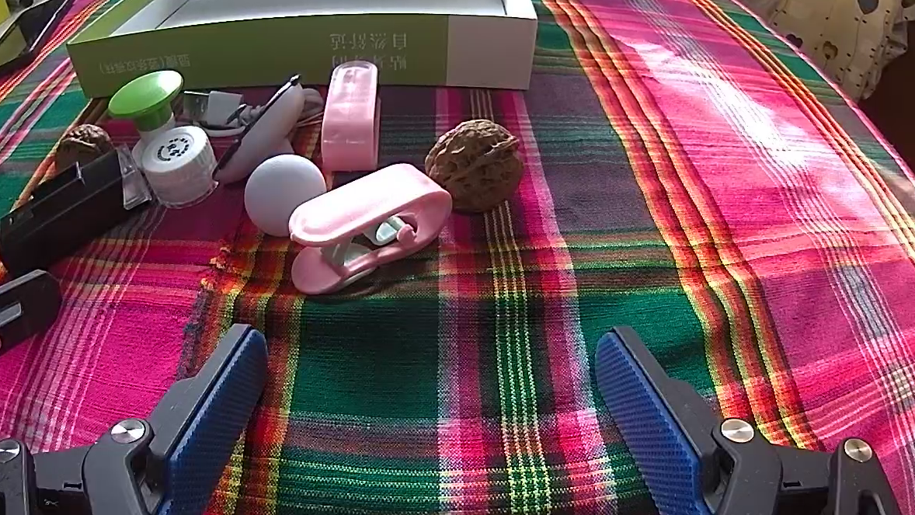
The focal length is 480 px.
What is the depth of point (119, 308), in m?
0.12
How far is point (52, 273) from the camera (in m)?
0.13
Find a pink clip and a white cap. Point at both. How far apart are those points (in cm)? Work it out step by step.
Pink clip: at (394, 205), depth ≈ 12.7 cm
White cap: at (179, 159), depth ≈ 14.9 cm
Difference across the image ≈ 7.8 cm
Depth difference = 14.9 − 12.7 = 2.2 cm
Distance = √(difference across the image² + depth difference²) = √(7.8² + 2.2²) = 8.1 cm
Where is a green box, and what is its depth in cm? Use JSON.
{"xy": [407, 15], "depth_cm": 18.4}
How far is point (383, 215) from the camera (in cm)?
12.4
